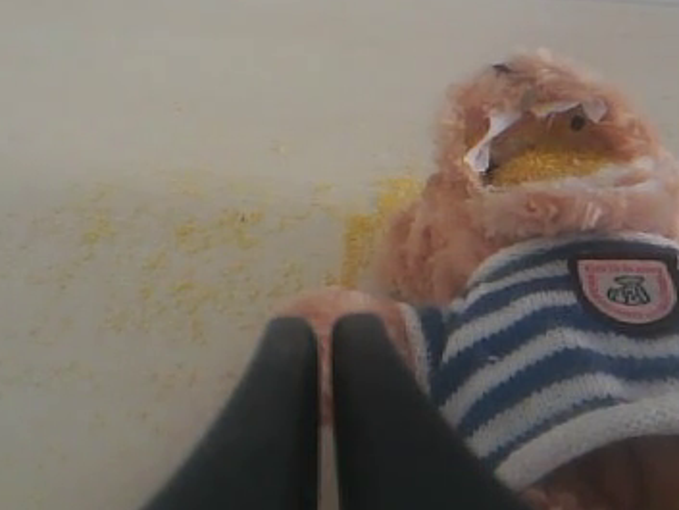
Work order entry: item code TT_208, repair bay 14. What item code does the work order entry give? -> The work order entry gives the item code TT_208.
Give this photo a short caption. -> Torn plush toy beside scattered yellow bits
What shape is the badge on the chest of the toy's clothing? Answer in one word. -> Shield
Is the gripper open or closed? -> The gripper is nearly closed, with only a narrow gap between its fingers.
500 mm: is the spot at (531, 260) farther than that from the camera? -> no
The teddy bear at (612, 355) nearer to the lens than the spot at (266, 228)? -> yes
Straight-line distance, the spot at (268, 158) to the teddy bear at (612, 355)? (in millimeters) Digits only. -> 248
